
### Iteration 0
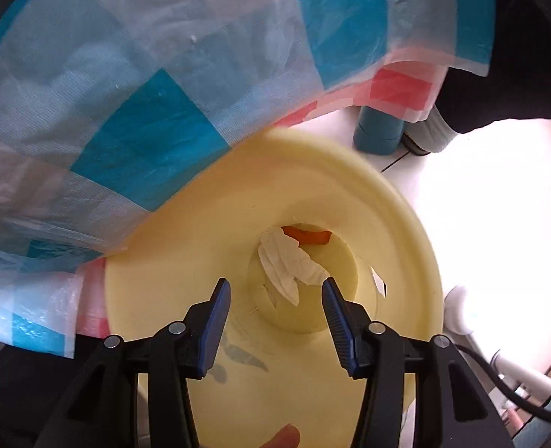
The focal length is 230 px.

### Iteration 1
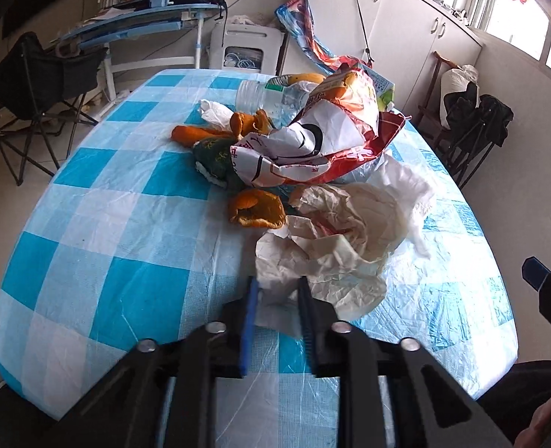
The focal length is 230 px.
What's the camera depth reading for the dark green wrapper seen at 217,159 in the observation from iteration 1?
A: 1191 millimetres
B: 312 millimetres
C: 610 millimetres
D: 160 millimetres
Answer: D
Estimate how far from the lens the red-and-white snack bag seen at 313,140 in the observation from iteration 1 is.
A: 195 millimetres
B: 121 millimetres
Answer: B
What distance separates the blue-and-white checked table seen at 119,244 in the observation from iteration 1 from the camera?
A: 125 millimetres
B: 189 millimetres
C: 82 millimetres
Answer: A
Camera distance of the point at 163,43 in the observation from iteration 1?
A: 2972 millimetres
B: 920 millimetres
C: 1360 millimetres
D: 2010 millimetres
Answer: B
